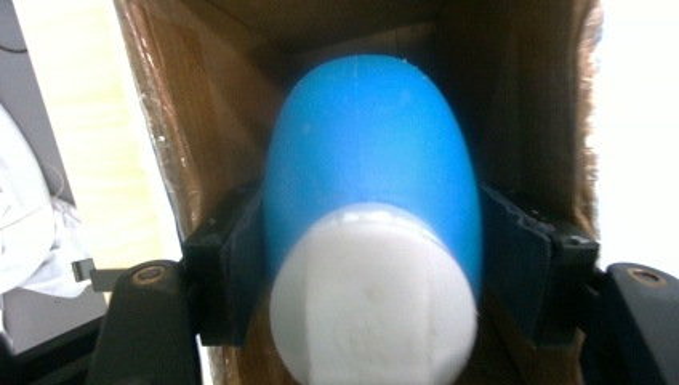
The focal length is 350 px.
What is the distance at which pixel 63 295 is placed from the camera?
109.2cm

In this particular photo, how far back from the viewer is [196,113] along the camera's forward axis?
0.097 m

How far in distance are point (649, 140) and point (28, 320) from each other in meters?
1.603

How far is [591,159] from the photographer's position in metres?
0.075

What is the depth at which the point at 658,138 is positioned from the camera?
220 mm

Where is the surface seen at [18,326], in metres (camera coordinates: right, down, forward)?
(-1.073, 0.444, 1.154)

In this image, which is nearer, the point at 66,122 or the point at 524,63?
the point at 524,63

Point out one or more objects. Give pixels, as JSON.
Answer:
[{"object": "white cap", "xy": [373, 295]}]

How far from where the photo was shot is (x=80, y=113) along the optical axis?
0.277m

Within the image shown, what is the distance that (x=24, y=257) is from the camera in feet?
3.345

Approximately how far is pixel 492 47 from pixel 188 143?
0.093 metres

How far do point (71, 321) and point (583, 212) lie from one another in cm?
146.8

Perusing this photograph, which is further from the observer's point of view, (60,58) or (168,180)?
(60,58)

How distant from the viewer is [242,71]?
0.424 feet

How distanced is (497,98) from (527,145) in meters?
0.021

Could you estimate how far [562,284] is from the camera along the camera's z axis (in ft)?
0.215

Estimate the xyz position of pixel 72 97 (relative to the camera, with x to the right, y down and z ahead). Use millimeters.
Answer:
(-213, -77, 275)

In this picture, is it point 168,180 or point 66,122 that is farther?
point 66,122
